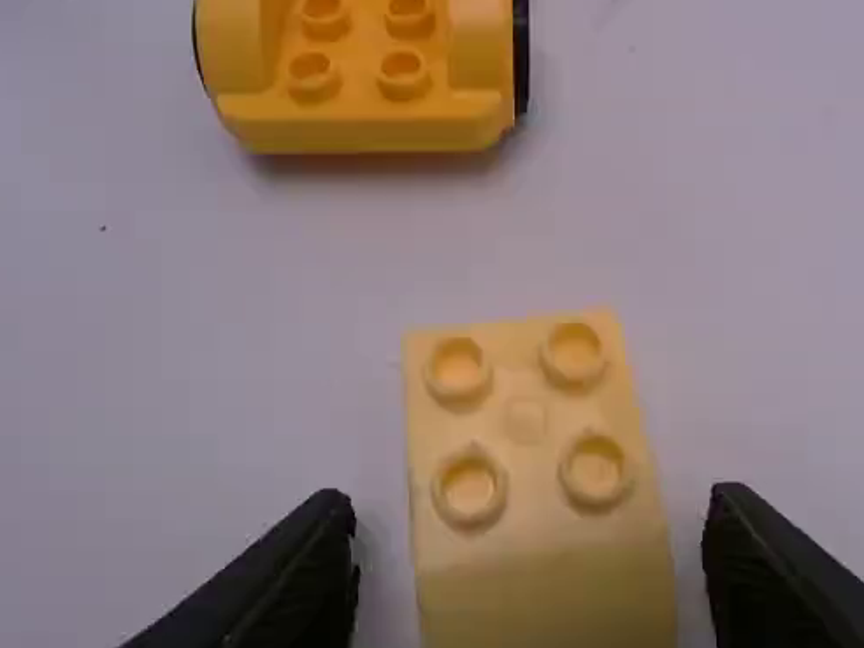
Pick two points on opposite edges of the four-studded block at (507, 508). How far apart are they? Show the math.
Real span ≈ 3.2 cm
Opposite edges: (410, 518), (660, 493)
Span in pixels = √((660 - 410)² + (518 - 493)²) = 251 px
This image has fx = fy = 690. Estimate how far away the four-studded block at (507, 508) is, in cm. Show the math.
Depth = focal length × real span / span in pixels = 690 × 3.2 / 251 = 8.8 cm
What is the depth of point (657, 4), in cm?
16.4
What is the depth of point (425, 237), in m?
0.13
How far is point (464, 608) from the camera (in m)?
0.08
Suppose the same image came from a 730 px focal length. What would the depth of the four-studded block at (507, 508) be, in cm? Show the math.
Depth = focal length × real span / span in pixels = 730 × 3.2 / 251 = 9.3 cm
